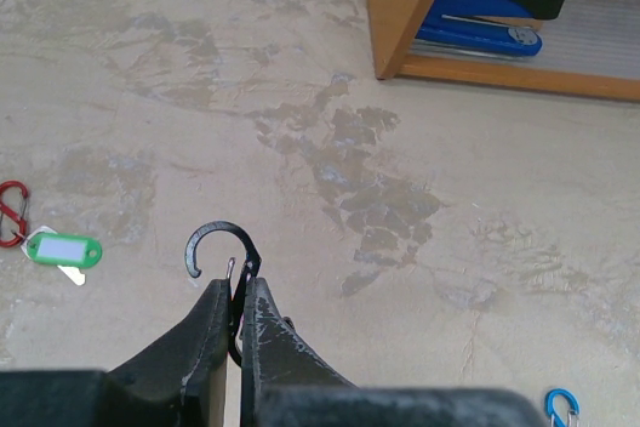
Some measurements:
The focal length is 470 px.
In this shot, the vertical image direction of the blue stapler with respect to the green-tagged key is up.
To place the green-tagged key at the blue stapler, the robot would have to move it horizontally to the right in the image.
Relative to the blue stapler, the red clip is on the left in the image.
Toward the red clip, the blue stapler must move in the image in this vertical direction: down.
